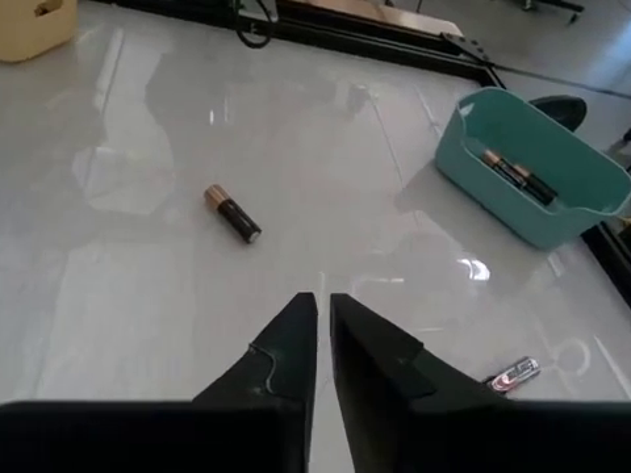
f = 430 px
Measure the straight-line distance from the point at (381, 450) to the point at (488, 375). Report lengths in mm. 245 mm.
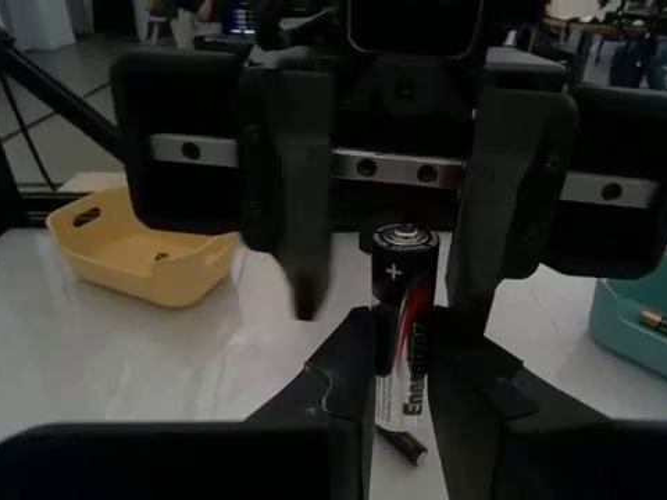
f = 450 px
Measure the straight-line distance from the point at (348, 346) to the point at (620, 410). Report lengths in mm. 333 mm.
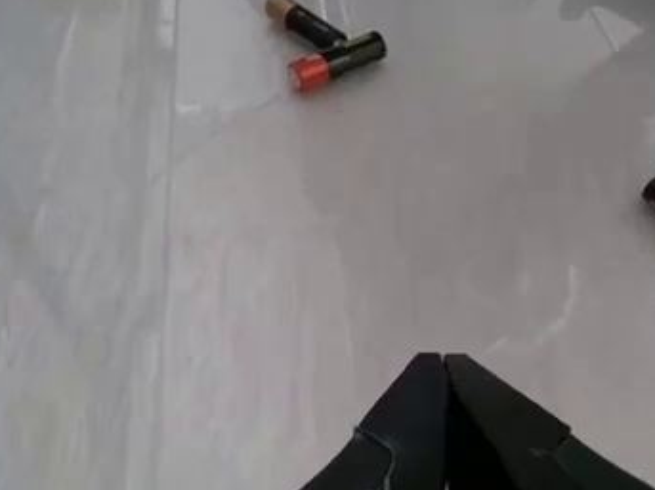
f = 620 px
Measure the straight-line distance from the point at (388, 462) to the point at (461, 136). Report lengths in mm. 235 mm.
